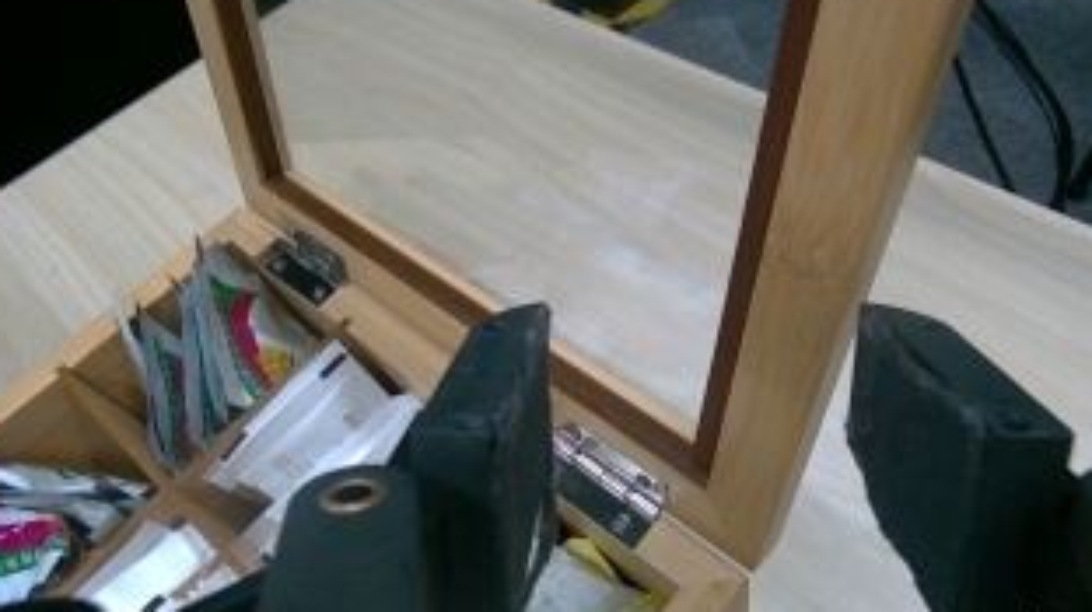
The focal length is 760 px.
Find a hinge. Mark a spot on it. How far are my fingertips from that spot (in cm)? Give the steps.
Where the fingertips would meet: pixel (695, 368), depth ≈ 11.2 cm
Hinge: pixel (603, 484), depth ≈ 20.4 cm
Ahead = object depth - fingertip depth = 20.4 - 11.2 = 9.2 cm
Right of the fingertips ≈ -1.7 cm
Down from the fingertips ≈ 3.8 cm
Total distance = √(ahead² + right² + down²) = √(9.2² + (-1.7)² + 3.8²) = 10.1 cm
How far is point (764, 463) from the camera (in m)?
0.165
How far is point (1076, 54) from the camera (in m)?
1.270
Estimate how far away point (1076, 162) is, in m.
1.147
